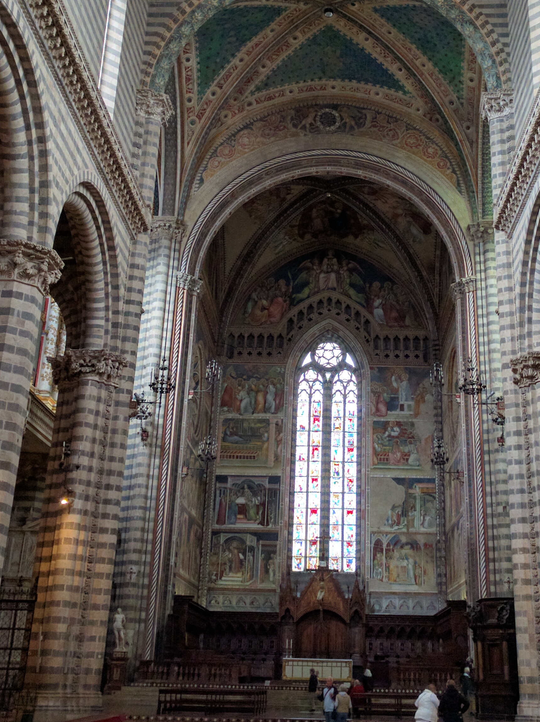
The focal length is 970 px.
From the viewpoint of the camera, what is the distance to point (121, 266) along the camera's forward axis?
831 inches

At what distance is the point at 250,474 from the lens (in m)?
38.8

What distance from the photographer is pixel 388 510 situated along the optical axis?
38083 mm

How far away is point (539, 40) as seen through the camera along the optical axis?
62.9 ft

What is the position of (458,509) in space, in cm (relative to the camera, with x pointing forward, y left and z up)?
(3379, -653, -510)

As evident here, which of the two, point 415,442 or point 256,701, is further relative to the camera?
point 415,442

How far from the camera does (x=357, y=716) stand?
2380 centimetres

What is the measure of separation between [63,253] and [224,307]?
57.0 feet

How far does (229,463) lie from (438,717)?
2015cm

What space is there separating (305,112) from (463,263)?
7371 mm

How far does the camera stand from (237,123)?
1191 inches

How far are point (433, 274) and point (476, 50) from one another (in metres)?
16.4

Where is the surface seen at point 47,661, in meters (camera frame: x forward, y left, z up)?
(18.53, 4.03, -5.43)

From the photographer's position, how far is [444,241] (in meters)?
30.4

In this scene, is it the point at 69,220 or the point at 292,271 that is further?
the point at 292,271

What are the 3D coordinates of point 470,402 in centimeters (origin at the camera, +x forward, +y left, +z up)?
(2838, -589, -122)

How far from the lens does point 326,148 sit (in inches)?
1235

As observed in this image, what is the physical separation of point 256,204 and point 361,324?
22.7 ft

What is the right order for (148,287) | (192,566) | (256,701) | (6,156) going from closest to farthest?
(6,156) < (256,701) < (148,287) < (192,566)

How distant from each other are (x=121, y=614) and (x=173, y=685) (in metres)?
2.20

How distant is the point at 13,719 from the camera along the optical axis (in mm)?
18271

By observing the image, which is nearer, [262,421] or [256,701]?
[256,701]

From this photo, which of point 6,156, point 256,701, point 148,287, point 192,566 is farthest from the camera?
point 192,566
